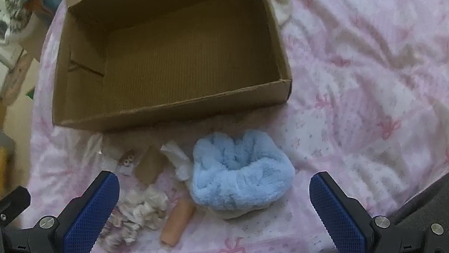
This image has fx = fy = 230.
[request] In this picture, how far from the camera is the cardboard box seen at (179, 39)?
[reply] Somewhere near 12.9 inches.
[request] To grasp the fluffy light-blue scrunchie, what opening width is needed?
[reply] About 3.6 inches, judging by the image.
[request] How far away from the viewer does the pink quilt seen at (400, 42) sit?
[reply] Roughly 9.3 inches from the viewpoint.
